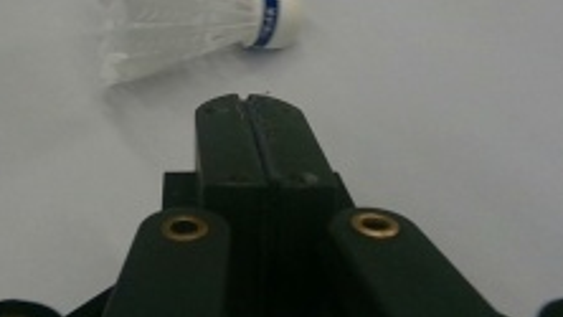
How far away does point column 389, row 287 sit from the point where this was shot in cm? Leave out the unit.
6.6
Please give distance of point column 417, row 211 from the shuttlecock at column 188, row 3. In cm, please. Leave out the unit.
11.0
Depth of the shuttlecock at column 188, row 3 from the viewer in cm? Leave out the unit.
20.3
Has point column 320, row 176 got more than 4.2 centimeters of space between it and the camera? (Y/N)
Y
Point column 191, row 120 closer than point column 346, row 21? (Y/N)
Y
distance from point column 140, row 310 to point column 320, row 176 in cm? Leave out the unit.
3.8
